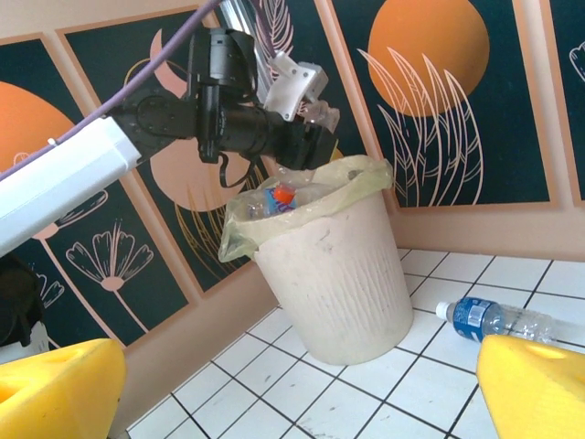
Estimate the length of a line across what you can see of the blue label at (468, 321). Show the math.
Real span ~ 5.8 cm
Opposite edges: (463, 335), (478, 299)
Apparent span = sqrt((478 - 463)**2 + (335 - 299)**2) = 39 px
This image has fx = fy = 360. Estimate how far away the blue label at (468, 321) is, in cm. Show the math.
Distance = focal length * real span / apparent span = 360 * 5.8 / 39 = 53.5 cm
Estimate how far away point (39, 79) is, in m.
0.669
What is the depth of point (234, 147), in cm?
40.5
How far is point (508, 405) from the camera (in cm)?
8.1
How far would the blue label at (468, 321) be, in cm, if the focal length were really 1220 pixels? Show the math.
Distance = focal length * real span / apparent span = 1220 * 5.8 / 39 = 181.4 cm
